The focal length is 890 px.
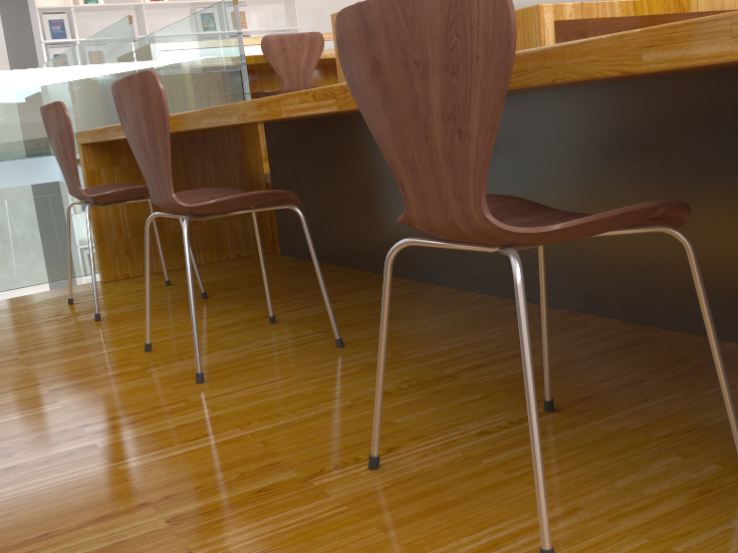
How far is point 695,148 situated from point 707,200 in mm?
111

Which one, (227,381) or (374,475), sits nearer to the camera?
(374,475)

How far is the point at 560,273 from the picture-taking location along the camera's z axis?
228 centimetres

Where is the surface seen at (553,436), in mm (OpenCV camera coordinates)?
(302, 261, 1452)

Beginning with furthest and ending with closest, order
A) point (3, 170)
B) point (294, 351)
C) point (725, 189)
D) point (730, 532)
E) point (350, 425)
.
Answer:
point (3, 170) → point (294, 351) → point (725, 189) → point (350, 425) → point (730, 532)

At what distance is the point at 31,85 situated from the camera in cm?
342

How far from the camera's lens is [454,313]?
2.39 meters

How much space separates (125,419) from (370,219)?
1.47 metres

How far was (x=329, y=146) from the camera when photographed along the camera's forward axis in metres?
3.24

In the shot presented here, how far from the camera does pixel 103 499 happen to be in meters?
1.40

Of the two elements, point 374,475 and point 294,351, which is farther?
point 294,351

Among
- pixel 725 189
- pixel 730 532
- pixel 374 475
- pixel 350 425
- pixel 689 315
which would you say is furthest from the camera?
pixel 689 315

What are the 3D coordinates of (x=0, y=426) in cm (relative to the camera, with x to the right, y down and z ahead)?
(-76, 31, 184)

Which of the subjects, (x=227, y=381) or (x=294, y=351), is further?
(x=294, y=351)

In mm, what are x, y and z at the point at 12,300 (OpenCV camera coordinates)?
(-1364, 92, 3408)

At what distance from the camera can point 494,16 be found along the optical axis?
3.18 feet

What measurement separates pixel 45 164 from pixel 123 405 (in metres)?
1.90

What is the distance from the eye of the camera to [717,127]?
179 cm

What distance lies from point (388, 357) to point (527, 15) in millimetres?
1138

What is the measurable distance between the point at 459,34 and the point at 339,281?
2.06 meters

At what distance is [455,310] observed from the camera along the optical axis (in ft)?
7.94

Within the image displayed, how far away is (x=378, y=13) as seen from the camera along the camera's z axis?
44.7 inches

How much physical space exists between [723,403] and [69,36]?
28.7 feet
